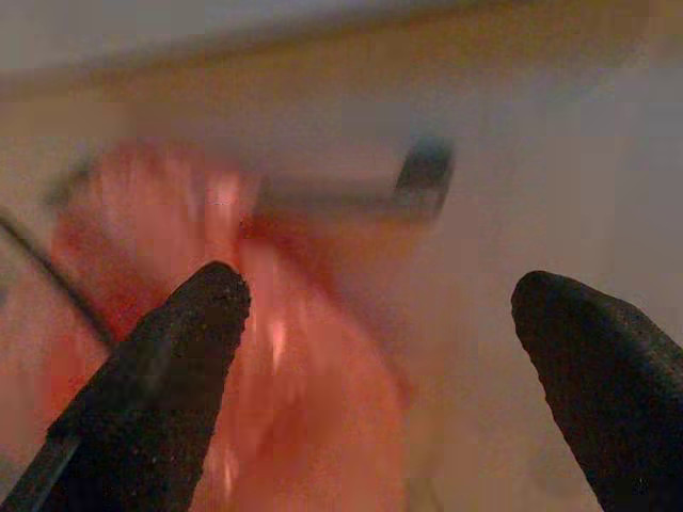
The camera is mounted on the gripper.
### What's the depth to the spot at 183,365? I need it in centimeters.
The spot at 183,365 lies at roughly 7.0 centimeters from the camera.

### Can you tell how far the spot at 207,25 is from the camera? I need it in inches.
Measured from the camera, the spot at 207,25 is 5.7 inches away.

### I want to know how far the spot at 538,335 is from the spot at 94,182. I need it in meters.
distance from the spot at 538,335 to the spot at 94,182 is roughly 0.183 meters

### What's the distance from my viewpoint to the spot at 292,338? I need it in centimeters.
The distance from the camera to the spot at 292,338 is 17.0 centimeters.

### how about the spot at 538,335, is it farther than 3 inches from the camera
yes

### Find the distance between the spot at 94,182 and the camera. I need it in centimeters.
The spot at 94,182 appears at a camera distance of 18.6 centimeters.

